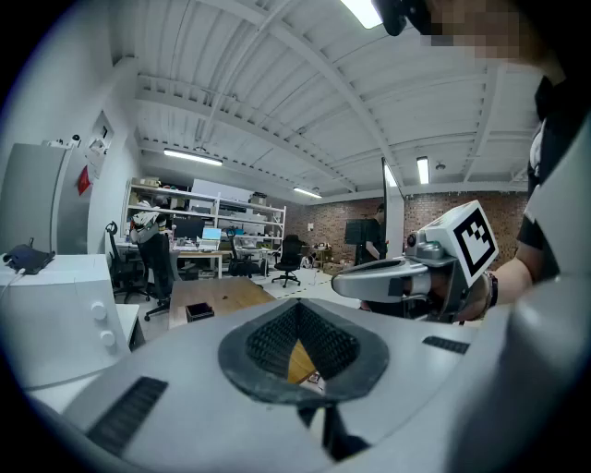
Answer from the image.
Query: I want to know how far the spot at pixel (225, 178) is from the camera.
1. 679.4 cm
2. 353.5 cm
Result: 2
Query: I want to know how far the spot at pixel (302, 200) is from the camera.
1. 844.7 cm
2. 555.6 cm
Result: 2
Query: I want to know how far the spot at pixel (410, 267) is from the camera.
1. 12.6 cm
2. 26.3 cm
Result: 1
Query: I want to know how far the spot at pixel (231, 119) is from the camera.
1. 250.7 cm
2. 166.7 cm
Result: 2
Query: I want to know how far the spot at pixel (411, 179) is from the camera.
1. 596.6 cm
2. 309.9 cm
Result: 2
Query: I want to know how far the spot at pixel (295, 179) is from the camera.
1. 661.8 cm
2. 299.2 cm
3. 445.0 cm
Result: 3
